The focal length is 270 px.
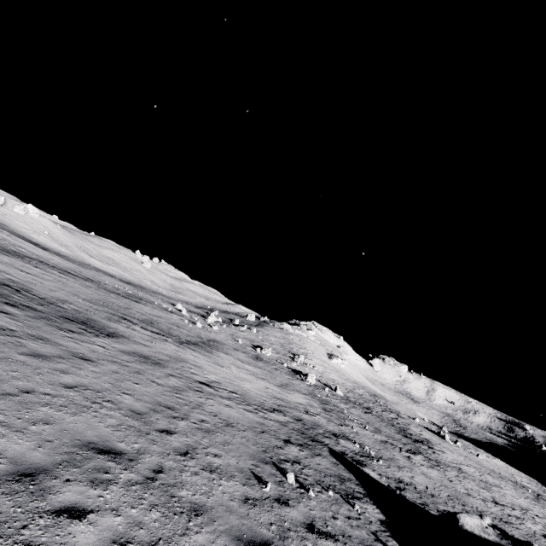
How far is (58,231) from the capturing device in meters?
71.6

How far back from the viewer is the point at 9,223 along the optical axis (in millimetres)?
55938

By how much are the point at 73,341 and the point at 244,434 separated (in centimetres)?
865

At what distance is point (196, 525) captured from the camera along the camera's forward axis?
5738 millimetres

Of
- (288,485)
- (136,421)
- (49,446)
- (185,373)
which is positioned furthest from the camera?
(185,373)

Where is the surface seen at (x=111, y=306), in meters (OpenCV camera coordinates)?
(-14.47, 3.02, 24.44)

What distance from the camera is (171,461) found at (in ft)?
24.3

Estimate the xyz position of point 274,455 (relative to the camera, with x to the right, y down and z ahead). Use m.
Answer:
(0.05, 7.44, 11.09)

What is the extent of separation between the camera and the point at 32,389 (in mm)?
7484

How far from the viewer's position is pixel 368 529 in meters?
9.10

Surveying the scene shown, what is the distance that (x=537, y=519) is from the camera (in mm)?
22500

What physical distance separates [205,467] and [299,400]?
1904 cm

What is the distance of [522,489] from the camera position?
1400 inches

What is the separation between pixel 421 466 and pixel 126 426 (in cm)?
2484

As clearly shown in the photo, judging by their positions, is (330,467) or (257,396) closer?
(330,467)

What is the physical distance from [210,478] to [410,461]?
22.4 metres

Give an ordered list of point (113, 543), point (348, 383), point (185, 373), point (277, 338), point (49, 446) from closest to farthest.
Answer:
point (113, 543) → point (49, 446) → point (185, 373) → point (348, 383) → point (277, 338)

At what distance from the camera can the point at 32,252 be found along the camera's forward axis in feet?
107

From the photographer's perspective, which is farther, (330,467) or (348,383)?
(348,383)

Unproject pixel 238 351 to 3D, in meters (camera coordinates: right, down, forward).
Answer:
(-4.88, 11.04, 38.59)

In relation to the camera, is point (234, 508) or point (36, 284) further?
point (36, 284)

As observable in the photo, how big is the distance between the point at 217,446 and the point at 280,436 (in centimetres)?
536

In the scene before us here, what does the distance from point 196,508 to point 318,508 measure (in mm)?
4693
